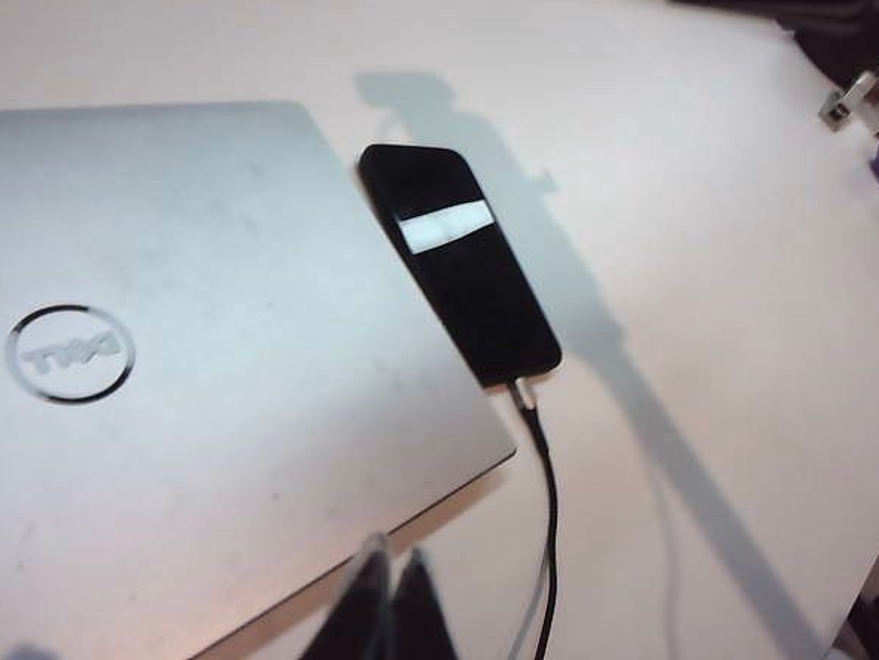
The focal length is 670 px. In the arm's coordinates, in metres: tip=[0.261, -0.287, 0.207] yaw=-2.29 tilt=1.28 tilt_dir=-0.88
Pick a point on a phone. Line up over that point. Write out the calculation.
Phone: at (459, 258)
Spot straight below the gripper: below the picture
Error right in the picture ≈ 0.091 m
Error up in the picture ≈ 0.250 m
Picture right, in the arm's axes = (cos(yaw), sin(yaw)) = (cos(-2.29), sin(-2.29)) = (-0.659, -0.752)
Picture up, in the arm's axes = (-sin(yaw), cos(yaw)) = (0.752, -0.659)
Move = error right × picture right + error up × picture up = 0.091 × (-0.659, -0.752) + 0.250 × (0.752, -0.659) = (0.128, -0.233) m
Target = tip + move = (0.261, -0.287) + (0.128, -0.233) = (0.389, -0.520) m
Length of the move = √(0.128² + (-0.233)²) = 0.266 m
Lined up to begin with (within 0.02 m)? 0.266 ≥ 0.02, so no
